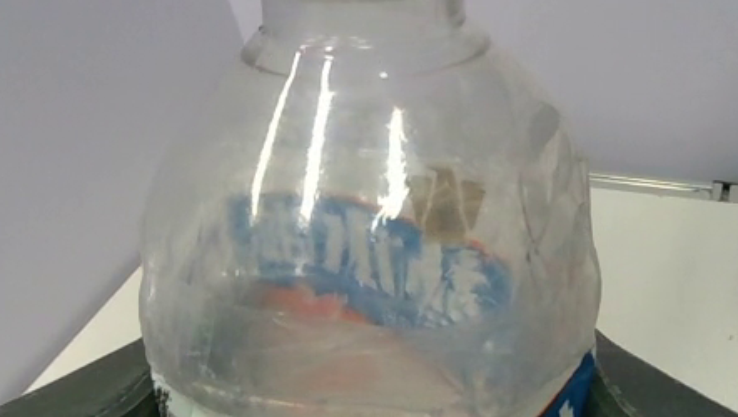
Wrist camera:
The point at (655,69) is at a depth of 79.9 cm.
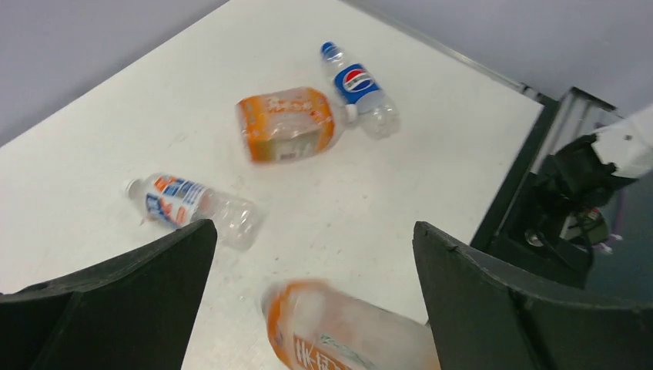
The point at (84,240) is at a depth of 48.0 cm.
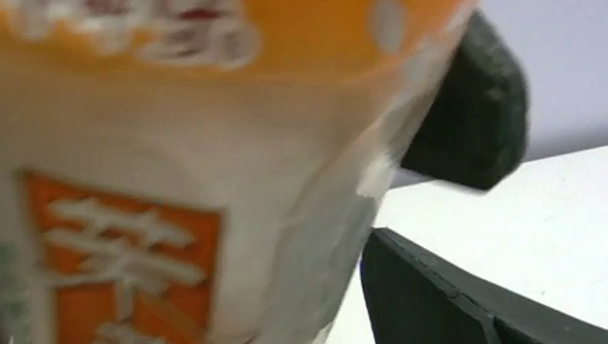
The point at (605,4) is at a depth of 72.0 cm.
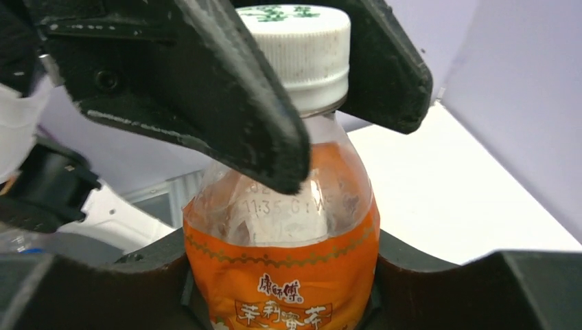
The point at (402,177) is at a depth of 75.4 cm.
